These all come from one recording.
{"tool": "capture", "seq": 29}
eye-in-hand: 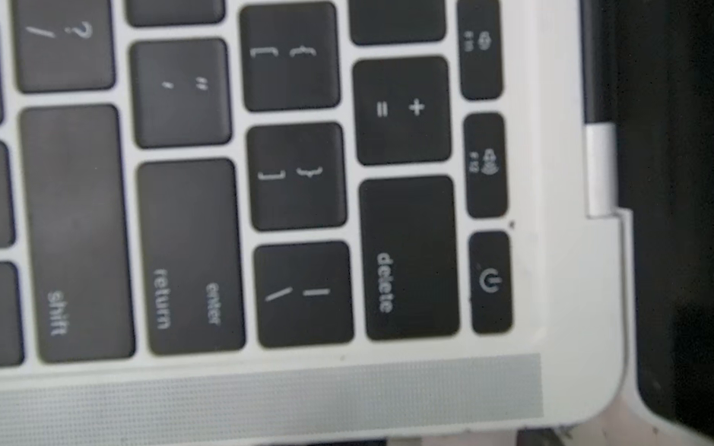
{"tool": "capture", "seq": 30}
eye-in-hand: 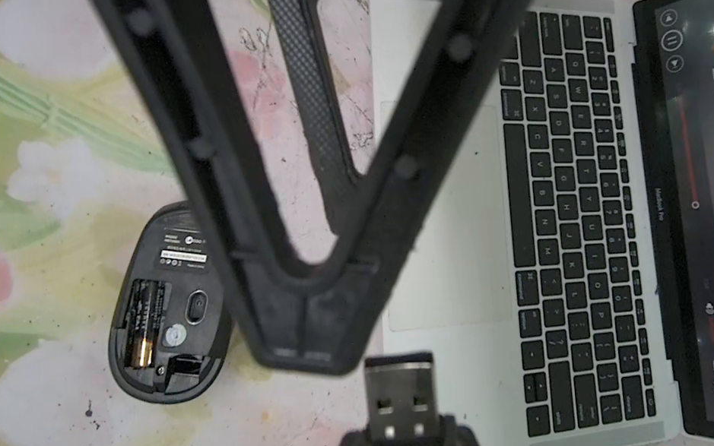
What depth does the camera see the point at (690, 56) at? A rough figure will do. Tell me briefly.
Looks like 13 in.

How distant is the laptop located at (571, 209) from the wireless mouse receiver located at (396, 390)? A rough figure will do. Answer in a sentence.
I get 12 in.

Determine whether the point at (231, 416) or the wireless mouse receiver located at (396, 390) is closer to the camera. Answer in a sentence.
The nearer one is the wireless mouse receiver located at (396, 390).

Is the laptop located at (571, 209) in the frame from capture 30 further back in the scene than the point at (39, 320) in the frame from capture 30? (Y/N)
Y

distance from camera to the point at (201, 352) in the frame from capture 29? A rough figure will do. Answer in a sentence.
It's 4 in away.

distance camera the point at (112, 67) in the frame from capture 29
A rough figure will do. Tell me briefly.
Roughly 3 in from the viewpoint.

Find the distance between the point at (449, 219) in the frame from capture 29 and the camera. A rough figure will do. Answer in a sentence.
That's 3 in.

